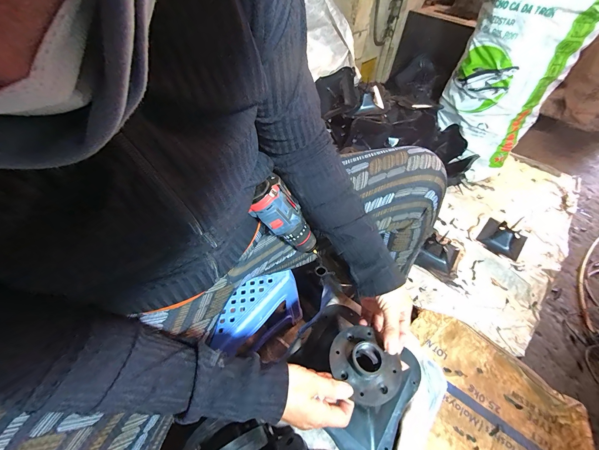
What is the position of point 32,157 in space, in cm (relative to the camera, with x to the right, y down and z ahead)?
(-9.0, -2.3, 8.8)

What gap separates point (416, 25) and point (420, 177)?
131.1 centimetres

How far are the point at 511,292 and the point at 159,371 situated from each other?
977mm

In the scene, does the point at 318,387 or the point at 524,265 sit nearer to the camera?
the point at 318,387

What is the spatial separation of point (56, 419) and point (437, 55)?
1650mm

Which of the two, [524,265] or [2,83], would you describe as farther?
[524,265]

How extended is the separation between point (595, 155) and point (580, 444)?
146.1 centimetres

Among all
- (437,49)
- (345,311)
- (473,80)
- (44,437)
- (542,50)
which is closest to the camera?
(44,437)

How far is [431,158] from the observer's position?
437mm

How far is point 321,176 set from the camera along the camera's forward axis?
1.263 ft

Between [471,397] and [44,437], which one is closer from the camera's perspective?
[44,437]

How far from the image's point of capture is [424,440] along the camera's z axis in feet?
1.283

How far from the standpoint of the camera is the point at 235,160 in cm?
24.3

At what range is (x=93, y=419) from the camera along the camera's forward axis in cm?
26.7

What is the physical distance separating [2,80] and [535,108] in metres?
1.412

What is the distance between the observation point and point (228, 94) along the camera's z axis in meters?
0.204

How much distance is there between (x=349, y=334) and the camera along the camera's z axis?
380 millimetres

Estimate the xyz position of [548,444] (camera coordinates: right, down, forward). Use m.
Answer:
(0.560, 0.493, 0.589)

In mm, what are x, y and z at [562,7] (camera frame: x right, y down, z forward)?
(758, -625, 757)

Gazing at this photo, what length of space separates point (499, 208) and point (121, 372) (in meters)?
1.288

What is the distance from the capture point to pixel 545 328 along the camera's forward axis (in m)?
0.764

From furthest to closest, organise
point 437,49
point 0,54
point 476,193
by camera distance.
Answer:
point 437,49
point 476,193
point 0,54

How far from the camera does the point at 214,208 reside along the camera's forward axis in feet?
0.797
